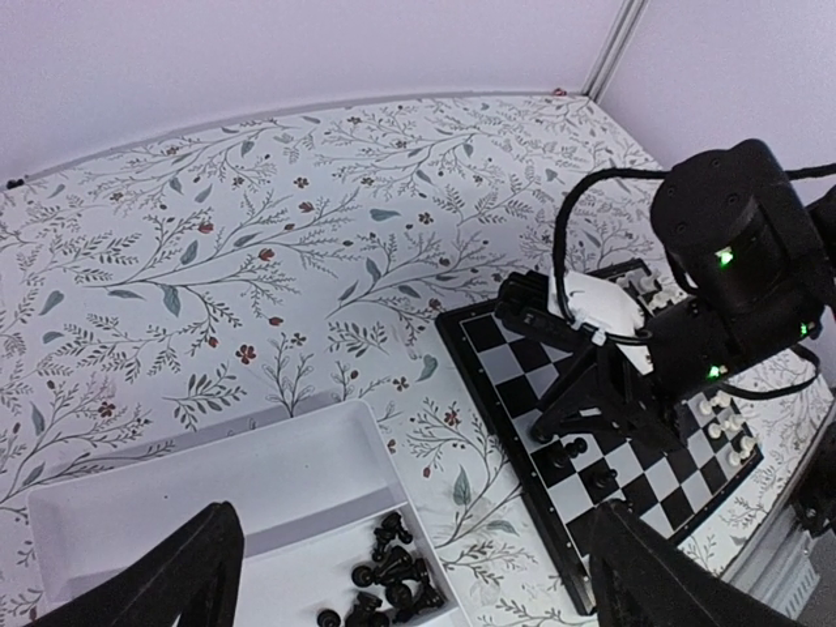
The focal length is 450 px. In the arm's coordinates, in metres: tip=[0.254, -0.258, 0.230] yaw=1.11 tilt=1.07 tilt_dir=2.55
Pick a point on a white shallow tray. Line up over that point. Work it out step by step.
White shallow tray: pixel (311, 482)
Going straight down, the gripper lands at: (345, 561)
Offset right in the picture: about -0.028 m
Offset up in the picture: about 0.056 m
Picture right, in the arm's axes = (cos(yaw), sin(yaw)) = (cos(1.11), sin(1.11)) = (0.445, 0.896)
Picture up, in the arm's axes = (-sin(yaw), cos(yaw)) = (-0.896, 0.445)
Move = offset right * picture right + offset up * picture up = -0.028 * (0.445, 0.896) + 0.056 * (-0.896, 0.445) = (-0.063, 0.000) m
Target = tip + move = (0.254, -0.258) + (-0.063, 0.000) = (0.191, -0.258) m
Length of the move = sqrt((-0.063)^2 + 0.000^2) = 0.063 m
Lined up before the move (within 0.02 m)? 0.063 >= 0.02, so no
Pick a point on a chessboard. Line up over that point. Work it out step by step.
Chessboard: pixel (672, 490)
Going straight down, the gripper lands at: (345, 561)
Offset right in the picture: about 0.278 m
Offset up in the picture: about 0.042 m
Picture right, in the arm's axes = (cos(yaw), sin(yaw)) = (cos(1.11), sin(1.11)) = (0.445, 0.896)
Picture up, in the arm's axes = (-sin(yaw), cos(yaw)) = (-0.896, 0.445)
Move = offset right * picture right + offset up * picture up = 0.278 * (0.445, 0.896) + 0.042 * (-0.896, 0.445) = (0.086, 0.268) m
Target = tip + move = (0.254, -0.258) + (0.086, 0.268) = (0.340, 0.010) m
Length of the move = sqrt(0.086^2 + 0.268^2) = 0.281 m
Lined up before the move (within 0.02 m)? 0.281 >= 0.02, so no
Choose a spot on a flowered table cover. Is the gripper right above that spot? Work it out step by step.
Flowered table cover: pixel (201, 280)
Going straight down, the gripper lands at: (345, 561)
Offset right in the picture: about -0.149 m
Offset up in the picture: about 0.222 m
Picture right, in the arm's axes = (cos(yaw), sin(yaw)) = (cos(1.11), sin(1.11)) = (0.445, 0.896)
Picture up, in the arm's axes = (-sin(yaw), cos(yaw)) = (-0.896, 0.445)
Move = offset right * picture right + offset up * picture up = -0.149 * (0.445, 0.896) + 0.222 * (-0.896, 0.445) = (-0.265, -0.035) m
Target = tip + move = (0.254, -0.258) + (-0.265, -0.035) = (-0.011, -0.293) m
Length of the move = sqrt((-0.265)^2 + (-0.035)^2) = 0.267 m
Lined up (within 0.02 m)? 0.267 >= 0.02, so no
